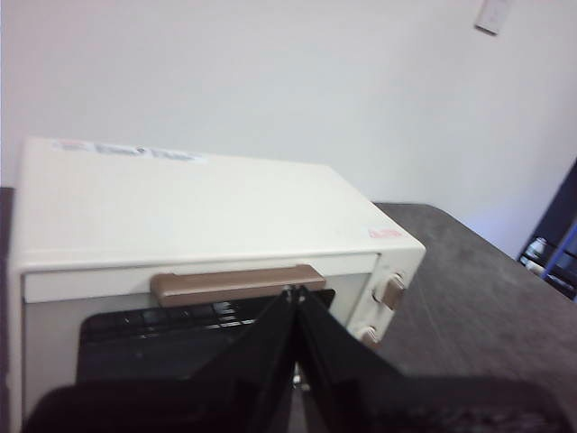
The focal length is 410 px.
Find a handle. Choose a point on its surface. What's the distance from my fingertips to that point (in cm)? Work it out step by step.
Where the fingertips would meet: pixel (298, 315), depth ≈ 12.3 cm
Handle: pixel (236, 284), depth ≈ 29.3 cm
Ahead = object depth − fingertip depth = 29.3 − 12.3 = 17.0 cm
Right of the fingertips ≈ -4.3 cm
Down from the fingertips ≈ 1.9 cm
Total distance = √(ahead² + right² + down²) = √(17.0² + (-4.3)² + 1.9²) = 17.6 cm
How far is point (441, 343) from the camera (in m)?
0.62
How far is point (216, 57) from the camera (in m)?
0.69
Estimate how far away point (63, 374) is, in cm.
29.8
